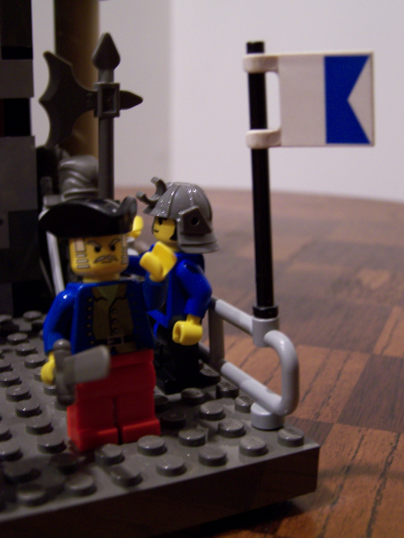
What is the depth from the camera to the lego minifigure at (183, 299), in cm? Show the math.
Edge pixels: (174, 182), (194, 386)
True span parallel to the image plane ≈ 4.3 cm
Apparent span = √((194 − 174)² + (386 − 182)²) = 205 px
Focal length ≈ 790 px
Distance from the camera = focal length × true span / apparent span = 790 × 4.3 / 205 = 16.6 cm
